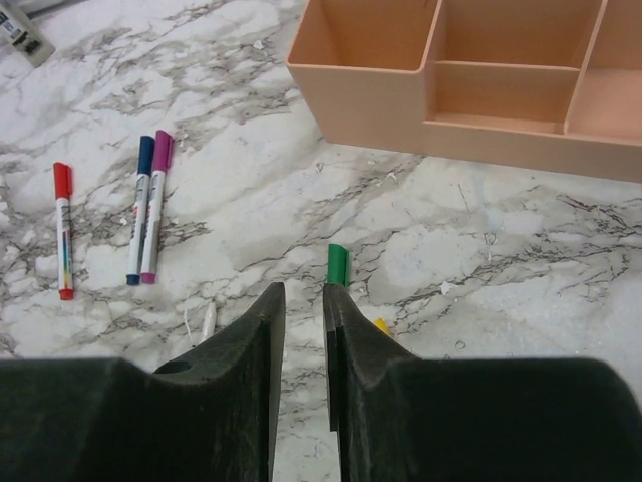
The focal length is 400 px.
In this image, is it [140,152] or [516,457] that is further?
[140,152]

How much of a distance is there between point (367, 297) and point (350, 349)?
0.617ft

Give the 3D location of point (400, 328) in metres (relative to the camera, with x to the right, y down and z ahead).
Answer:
(0.051, 0.056, 0.258)

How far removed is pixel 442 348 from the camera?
0.809 feet

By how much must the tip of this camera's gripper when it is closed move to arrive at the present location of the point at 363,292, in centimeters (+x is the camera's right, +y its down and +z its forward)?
(3.5, 1.6, 12.2)

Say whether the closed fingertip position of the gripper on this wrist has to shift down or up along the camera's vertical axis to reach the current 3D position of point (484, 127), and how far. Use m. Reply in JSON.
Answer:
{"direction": "up", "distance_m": 0.088}

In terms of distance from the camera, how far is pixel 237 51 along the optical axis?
0.375 metres

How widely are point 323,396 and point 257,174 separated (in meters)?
0.179

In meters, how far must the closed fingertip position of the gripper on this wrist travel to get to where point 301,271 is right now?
0.140

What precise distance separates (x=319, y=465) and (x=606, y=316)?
0.636 feet

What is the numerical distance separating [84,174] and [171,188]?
0.108 m

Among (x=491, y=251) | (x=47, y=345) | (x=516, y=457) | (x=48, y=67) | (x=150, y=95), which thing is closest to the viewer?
(x=516, y=457)

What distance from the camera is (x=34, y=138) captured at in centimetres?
42.1

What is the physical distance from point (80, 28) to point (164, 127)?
0.707ft

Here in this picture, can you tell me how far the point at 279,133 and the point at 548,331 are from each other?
24.5 cm

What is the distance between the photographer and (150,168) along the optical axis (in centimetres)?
35.3

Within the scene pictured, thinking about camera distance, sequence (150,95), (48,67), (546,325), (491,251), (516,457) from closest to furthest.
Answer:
1. (516,457)
2. (546,325)
3. (491,251)
4. (150,95)
5. (48,67)

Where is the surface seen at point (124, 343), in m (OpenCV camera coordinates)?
(-0.158, 0.080, 0.312)

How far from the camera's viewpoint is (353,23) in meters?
0.268

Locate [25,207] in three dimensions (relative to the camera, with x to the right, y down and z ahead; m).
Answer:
(-0.299, -0.036, 0.392)

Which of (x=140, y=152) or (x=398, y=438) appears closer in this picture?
(x=398, y=438)

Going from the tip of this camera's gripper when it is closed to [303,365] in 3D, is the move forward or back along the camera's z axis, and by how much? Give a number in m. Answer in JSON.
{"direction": "forward", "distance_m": 0.119}

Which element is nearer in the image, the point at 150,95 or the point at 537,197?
the point at 537,197

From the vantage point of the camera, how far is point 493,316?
0.801 feet

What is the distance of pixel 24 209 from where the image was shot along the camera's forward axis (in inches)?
15.42

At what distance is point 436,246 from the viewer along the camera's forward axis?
26.7 cm

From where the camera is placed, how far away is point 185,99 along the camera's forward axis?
375mm
